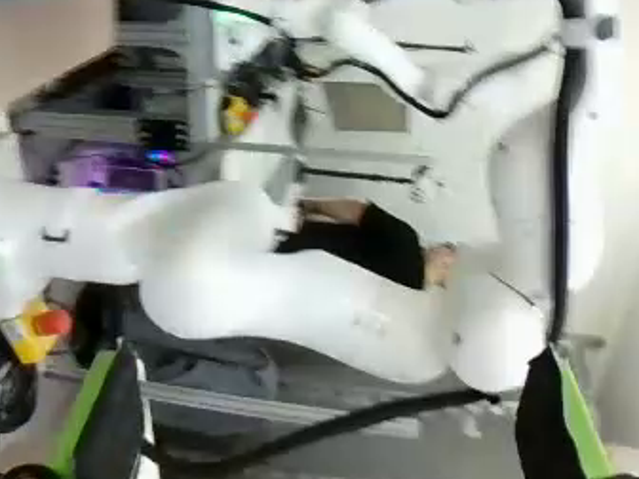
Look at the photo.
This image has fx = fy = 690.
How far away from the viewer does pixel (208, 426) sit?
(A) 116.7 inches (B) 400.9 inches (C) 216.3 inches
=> (A)
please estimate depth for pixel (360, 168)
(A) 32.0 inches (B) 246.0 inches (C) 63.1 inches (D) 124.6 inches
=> (D)
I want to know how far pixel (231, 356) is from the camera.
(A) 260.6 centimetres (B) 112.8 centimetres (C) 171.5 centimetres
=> (A)
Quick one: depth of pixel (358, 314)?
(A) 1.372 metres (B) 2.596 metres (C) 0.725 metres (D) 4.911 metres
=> (C)
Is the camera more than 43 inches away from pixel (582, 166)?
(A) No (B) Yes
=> (A)
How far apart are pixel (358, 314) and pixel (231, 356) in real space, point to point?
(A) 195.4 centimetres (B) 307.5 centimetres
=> (A)
